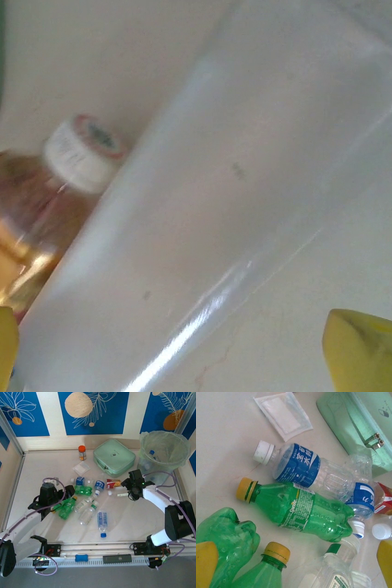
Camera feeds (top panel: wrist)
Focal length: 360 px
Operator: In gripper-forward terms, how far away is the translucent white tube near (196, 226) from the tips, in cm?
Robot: 1.5 centimetres
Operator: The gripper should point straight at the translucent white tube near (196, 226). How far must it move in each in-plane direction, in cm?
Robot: 0.7 centimetres right, then 2.1 centimetres up
